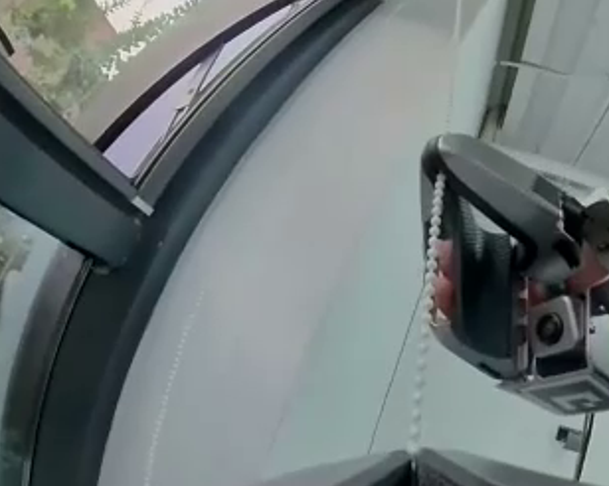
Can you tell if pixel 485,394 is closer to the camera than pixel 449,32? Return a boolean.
false
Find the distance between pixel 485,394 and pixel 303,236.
I get 167.7 centimeters.
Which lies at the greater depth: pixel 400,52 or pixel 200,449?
Pixel 400,52 sits farther back.
